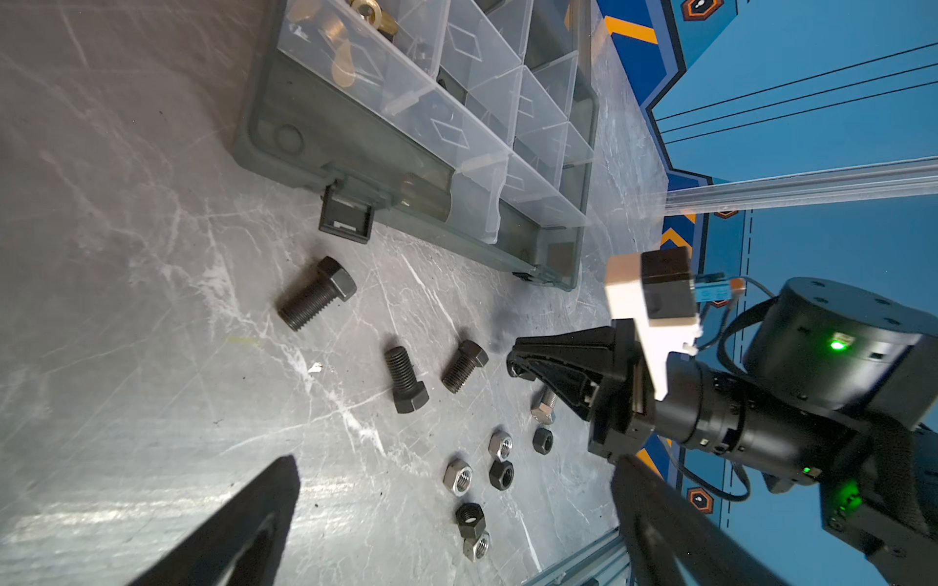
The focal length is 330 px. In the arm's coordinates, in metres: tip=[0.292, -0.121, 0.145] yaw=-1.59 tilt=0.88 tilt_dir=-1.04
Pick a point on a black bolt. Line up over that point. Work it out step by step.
Black bolt: pixel (333, 285)
Where the gripper would land: (283, 374)
Offset right in the picture: about 0.019 m
Offset up in the picture: about 0.046 m
Picture right, in the arm's axes = (cos(yaw), sin(yaw)) = (cos(-1.59), sin(-1.59)) = (-0.019, -1.000)
Picture up, in the arm's axes = (-sin(yaw), cos(yaw)) = (1.000, -0.019)
Move = offset right * picture right + offset up * picture up = 0.019 * (-0.019, -1.000) + 0.046 * (1.000, -0.019) = (0.046, -0.020) m
Goal = tip + move = (0.292, -0.121) + (0.046, -0.020) = (0.338, -0.141) m
Distance to move = sqrt(0.046^2 + (-0.020)^2) = 0.050 m
Lined up before moving (within 0.02 m)? 0.050 >= 0.02, so no
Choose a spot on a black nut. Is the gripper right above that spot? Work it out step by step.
Black nut: pixel (470, 519)
Where the gripper would land: (283, 374)
Offset right in the picture: about 0.154 m
Offset up in the picture: about -0.161 m
Picture right, in the arm's axes = (cos(yaw), sin(yaw)) = (cos(-1.59), sin(-1.59)) = (-0.019, -1.000)
Picture up, in the arm's axes = (-sin(yaw), cos(yaw)) = (1.000, -0.019)
Move = offset right * picture right + offset up * picture up = 0.154 * (-0.019, -1.000) + (-0.161) * (1.000, -0.019) = (-0.164, -0.151) m
Goal = tip + move = (0.292, -0.121) + (-0.164, -0.151) = (0.128, -0.272) m
Distance to move = sqrt((-0.164)^2 + (-0.151)^2) = 0.223 m
Lined up (within 0.02 m)? 0.223 >= 0.02, so no
